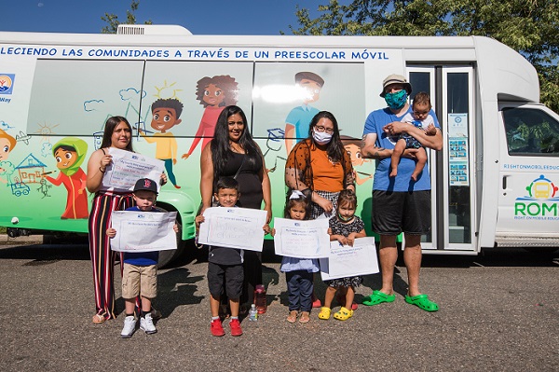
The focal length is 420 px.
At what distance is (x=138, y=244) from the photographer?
3475mm

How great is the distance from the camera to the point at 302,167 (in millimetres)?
3889

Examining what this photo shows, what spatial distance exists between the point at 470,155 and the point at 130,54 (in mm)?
4716

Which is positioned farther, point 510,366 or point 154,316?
point 154,316

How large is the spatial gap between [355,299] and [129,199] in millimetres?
2467

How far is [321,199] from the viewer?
3.82 meters

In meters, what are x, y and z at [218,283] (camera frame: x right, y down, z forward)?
(-0.50, 0.81, 3.50)

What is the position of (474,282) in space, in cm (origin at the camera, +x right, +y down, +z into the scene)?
(236, 117, 513)

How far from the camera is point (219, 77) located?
5613 mm

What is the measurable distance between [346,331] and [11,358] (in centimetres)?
253

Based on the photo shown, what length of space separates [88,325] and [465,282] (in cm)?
421

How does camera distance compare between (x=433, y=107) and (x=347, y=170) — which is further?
(x=433, y=107)

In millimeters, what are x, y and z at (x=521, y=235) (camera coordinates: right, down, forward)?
(3225, 659, 5652)

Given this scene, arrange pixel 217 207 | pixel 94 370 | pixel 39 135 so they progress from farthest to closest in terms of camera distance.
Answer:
pixel 39 135
pixel 217 207
pixel 94 370

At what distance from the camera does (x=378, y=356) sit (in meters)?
3.08

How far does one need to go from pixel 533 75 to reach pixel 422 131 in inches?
128

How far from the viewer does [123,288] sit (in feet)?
11.5

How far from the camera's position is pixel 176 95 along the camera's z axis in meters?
5.59

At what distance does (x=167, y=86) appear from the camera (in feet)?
18.4

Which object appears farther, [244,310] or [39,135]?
[39,135]

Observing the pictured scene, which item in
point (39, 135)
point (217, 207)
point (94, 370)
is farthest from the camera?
point (39, 135)

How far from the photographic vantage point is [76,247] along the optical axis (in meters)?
7.69

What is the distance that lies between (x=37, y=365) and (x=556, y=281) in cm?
561
